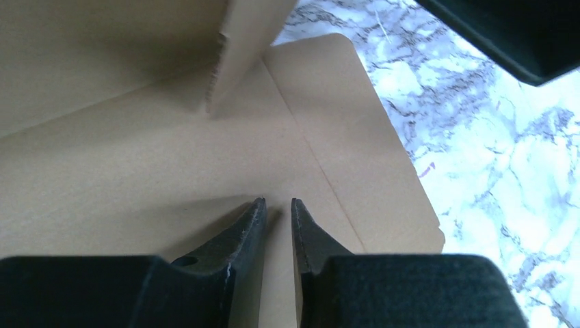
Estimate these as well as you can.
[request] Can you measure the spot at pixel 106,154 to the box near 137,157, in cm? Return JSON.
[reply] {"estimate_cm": 1.2}
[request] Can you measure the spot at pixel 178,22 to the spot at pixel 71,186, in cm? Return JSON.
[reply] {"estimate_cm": 9.2}
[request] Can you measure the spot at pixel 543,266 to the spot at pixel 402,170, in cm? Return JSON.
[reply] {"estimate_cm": 19.2}
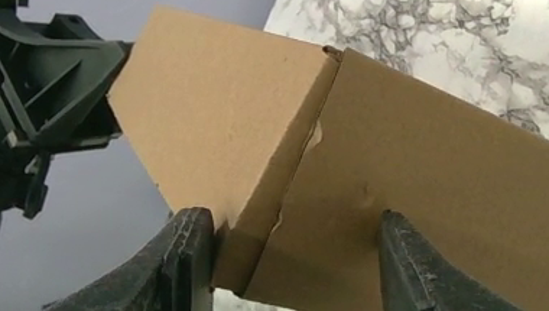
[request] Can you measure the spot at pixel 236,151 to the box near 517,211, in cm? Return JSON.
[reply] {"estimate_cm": 7.5}
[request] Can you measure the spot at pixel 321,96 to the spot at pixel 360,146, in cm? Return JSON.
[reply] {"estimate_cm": 1.5}
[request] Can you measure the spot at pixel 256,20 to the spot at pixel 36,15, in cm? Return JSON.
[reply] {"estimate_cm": 25.9}
